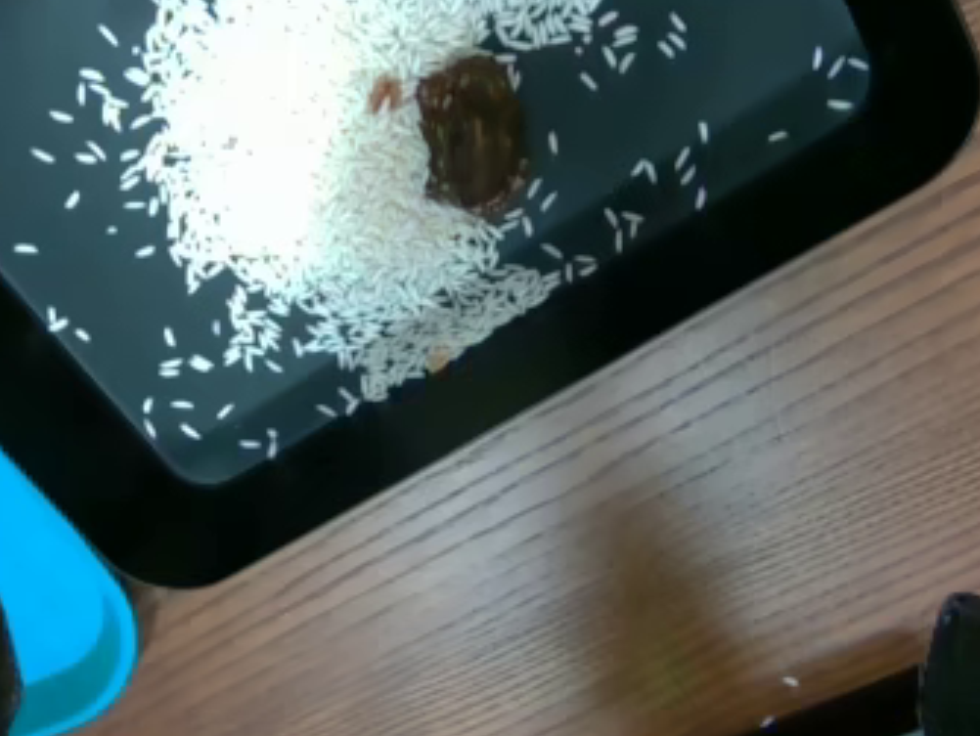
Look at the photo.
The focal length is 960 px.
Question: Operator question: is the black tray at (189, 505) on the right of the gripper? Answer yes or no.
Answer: No

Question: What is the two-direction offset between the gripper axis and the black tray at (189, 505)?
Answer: Left: 9.1 centimetres and down: 12.0 centimetres

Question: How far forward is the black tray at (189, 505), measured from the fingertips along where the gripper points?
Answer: 18.0 centimetres

